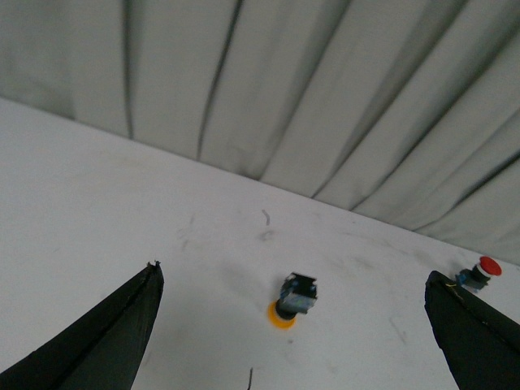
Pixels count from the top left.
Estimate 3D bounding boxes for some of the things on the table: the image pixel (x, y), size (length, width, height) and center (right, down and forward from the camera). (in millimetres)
black and orange object: [298, 292], [37, 26, 78], [35, 133, 392] mm

